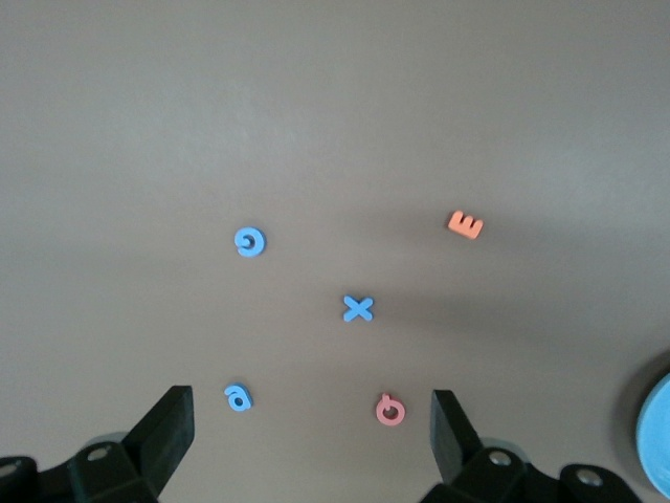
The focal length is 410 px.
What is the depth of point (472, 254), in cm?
44.2
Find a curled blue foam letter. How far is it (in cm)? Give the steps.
Position in the image: (241, 400)
Edge pixels: (232, 384), (245, 410)
Size in the image = √((245 − 232)² + (410 − 384)²) = 29 px
True size ≈ 3.4 cm
Distance from the camera = focal length × true size / size in the image = 410 × 3.4 / 29 = 48.1 cm
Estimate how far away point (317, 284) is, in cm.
45.5
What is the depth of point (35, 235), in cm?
45.9
